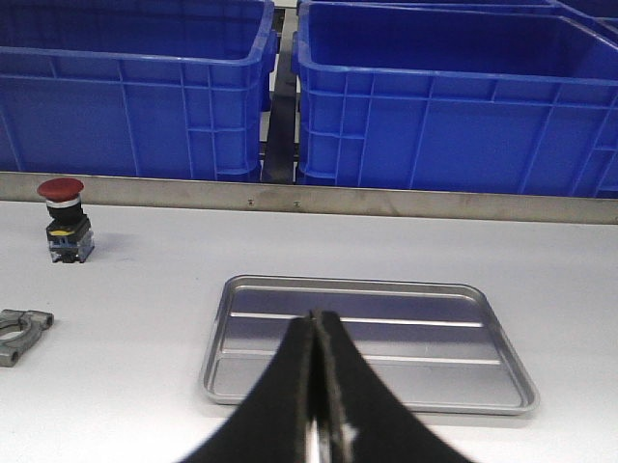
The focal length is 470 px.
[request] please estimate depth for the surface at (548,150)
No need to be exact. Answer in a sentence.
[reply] Relative to the camera, the surface at (548,150) sits at a depth of 56 cm.
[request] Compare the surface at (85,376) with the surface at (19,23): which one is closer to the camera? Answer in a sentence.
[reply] From the camera's viewpoint, the closer of the surface at (85,376) and the surface at (19,23) is the surface at (85,376).
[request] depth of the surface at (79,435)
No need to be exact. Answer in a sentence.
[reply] From where the picture was taken, the surface at (79,435) is about 30 cm away.
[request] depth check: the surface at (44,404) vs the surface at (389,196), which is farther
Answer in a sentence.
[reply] Of the surface at (44,404) and the surface at (389,196), the one sitting further away is the surface at (389,196).
